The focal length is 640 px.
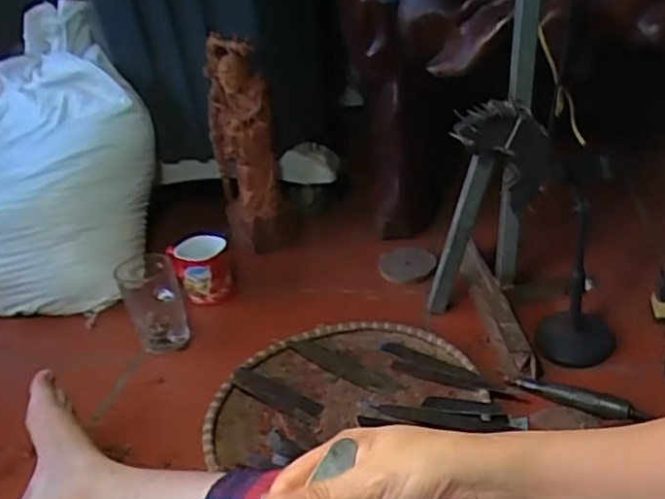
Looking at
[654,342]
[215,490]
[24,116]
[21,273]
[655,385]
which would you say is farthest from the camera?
[24,116]

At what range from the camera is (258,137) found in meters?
1.132

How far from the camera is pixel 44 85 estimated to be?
3.910ft

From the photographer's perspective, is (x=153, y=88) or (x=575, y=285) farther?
(x=153, y=88)

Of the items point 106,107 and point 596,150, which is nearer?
point 596,150

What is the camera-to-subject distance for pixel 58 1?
1.241 m

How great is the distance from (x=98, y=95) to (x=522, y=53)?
0.719 meters

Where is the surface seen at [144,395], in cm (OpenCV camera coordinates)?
(-24.5, 19.7, 92.2)

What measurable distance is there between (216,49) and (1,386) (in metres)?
0.595

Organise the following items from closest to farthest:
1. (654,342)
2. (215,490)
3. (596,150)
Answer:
(215,490) < (654,342) < (596,150)

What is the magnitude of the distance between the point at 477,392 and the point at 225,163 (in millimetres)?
625

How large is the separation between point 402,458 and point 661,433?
0.153 metres

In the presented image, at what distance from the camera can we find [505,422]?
74.5 cm

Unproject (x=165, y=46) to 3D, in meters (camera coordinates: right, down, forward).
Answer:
(-0.284, -0.359, 1.193)

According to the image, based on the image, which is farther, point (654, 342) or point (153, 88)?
point (153, 88)

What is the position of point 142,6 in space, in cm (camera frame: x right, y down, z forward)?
(-31.2, -41.2, 115.3)

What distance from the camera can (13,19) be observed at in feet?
4.571

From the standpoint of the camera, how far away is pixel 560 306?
0.967 metres

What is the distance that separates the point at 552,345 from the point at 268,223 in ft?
1.882

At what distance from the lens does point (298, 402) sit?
0.847 m

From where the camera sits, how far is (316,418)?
820mm

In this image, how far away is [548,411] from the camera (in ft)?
2.450

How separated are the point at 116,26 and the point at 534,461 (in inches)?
44.10
